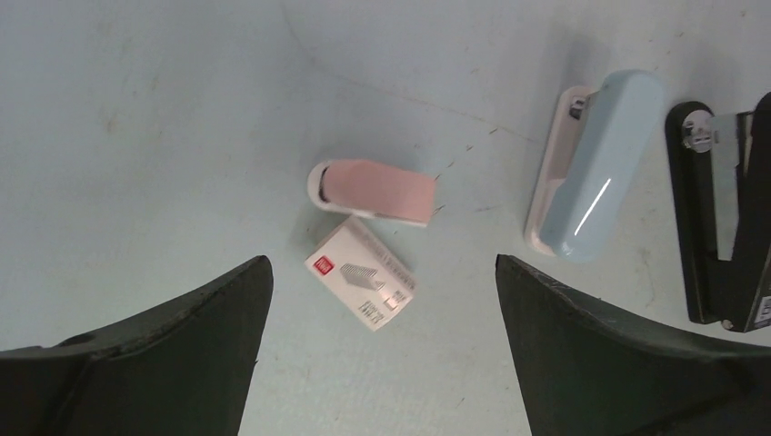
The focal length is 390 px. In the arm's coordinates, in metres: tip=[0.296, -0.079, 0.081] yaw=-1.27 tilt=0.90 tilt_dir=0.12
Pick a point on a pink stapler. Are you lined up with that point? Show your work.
Pink stapler: pixel (362, 188)
Going straight down, the gripper lands at: (361, 254)
Gap right in the image: about -0.005 m
Gap up in the image: about 0.032 m
Image right, in the arm's axes = (cos(yaw), sin(yaw)) = (cos(-1.27), sin(-1.27)) = (0.296, -0.955)
Image up, in the arm's axes = (-sin(yaw), cos(yaw)) = (0.955, 0.296)
Move = gap right * image right + gap up * image up = -0.005 * (0.296, -0.955) + 0.032 * (0.955, 0.296) = (0.029, 0.014) m
New position = tip + move = (0.296, -0.079) + (0.029, 0.014) = (0.325, -0.065) m
Length of the move = sqrt(0.029^2 + 0.014^2) = 0.032 m
Lined up (within 0.02 m)? 0.032 >= 0.02, so no
